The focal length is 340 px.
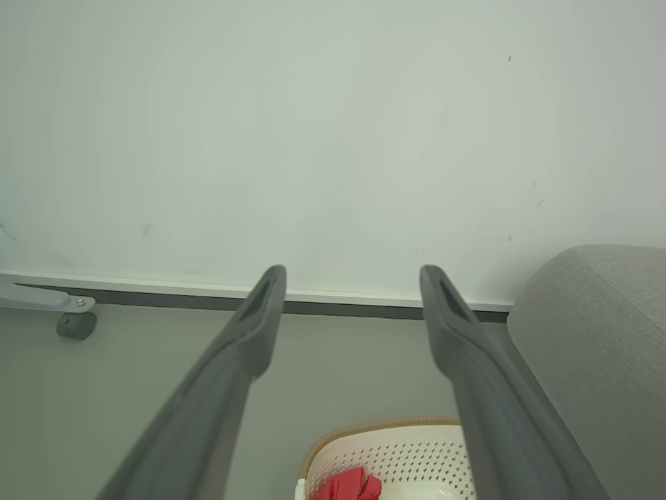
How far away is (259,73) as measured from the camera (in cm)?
54.8

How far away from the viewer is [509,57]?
0.553 meters

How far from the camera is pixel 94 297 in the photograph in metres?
0.730

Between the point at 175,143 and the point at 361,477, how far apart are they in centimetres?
61.5

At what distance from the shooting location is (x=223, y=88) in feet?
1.821

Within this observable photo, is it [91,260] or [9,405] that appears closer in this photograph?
[9,405]

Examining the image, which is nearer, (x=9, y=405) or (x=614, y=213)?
(x=9, y=405)

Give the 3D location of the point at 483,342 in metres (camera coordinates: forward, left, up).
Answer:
(0.080, -0.037, -0.023)

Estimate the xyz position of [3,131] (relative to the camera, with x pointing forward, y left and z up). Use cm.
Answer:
(56.2, 54.9, 19.7)

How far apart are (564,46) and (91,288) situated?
100.9cm

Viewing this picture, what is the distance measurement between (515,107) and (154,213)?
70.2 cm

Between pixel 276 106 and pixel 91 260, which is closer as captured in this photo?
pixel 276 106

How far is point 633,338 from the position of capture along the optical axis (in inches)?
17.47

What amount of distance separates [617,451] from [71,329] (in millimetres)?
929

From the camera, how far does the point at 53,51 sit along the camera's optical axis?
0.513 metres

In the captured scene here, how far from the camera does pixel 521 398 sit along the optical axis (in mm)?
65

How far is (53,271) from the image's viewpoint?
702 mm

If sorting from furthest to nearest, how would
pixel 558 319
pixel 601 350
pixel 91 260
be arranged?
1. pixel 91 260
2. pixel 558 319
3. pixel 601 350

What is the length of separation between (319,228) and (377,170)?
0.164m

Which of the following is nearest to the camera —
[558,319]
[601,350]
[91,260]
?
[601,350]

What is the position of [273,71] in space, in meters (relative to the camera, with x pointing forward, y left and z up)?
(0.548, 0.093, 0.285)

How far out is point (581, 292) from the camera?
538 millimetres

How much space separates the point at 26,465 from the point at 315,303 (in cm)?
55.3
